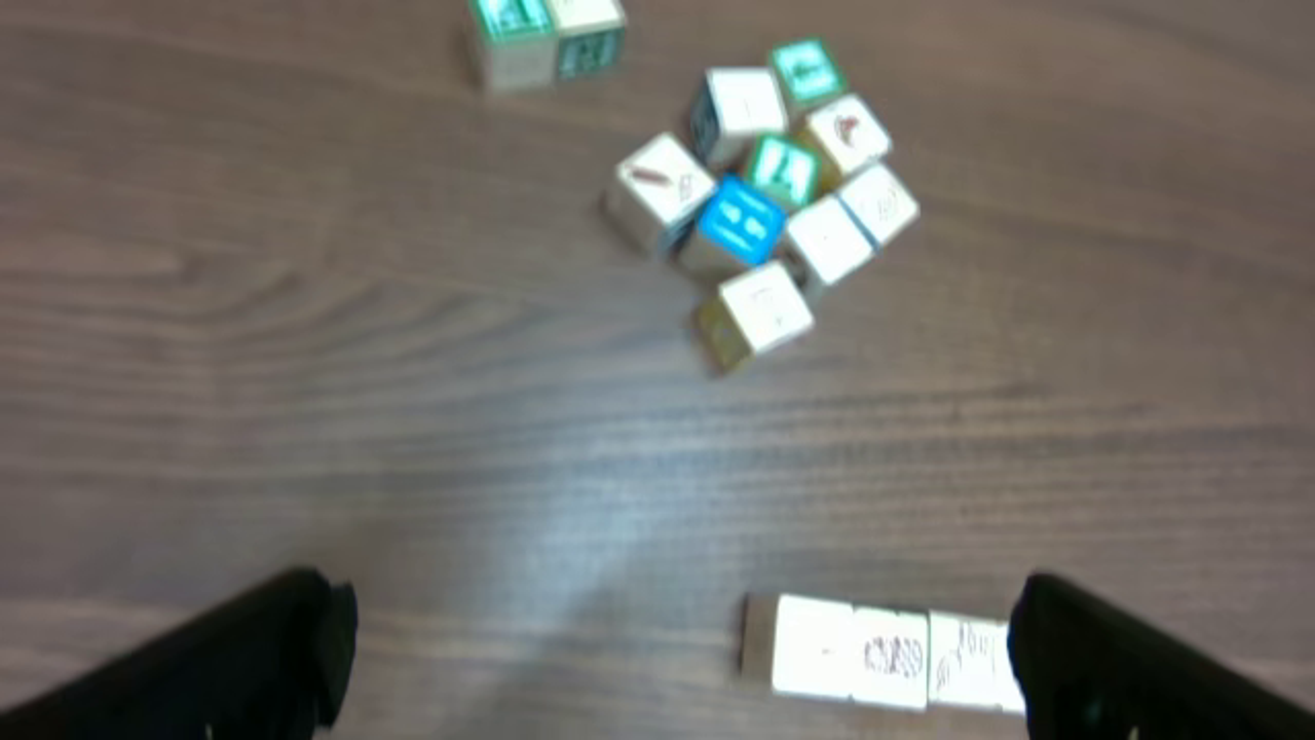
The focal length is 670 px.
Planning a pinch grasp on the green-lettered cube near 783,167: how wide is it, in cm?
Looks like 3.0 cm.
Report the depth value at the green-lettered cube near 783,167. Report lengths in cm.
I'd say 28.3 cm.
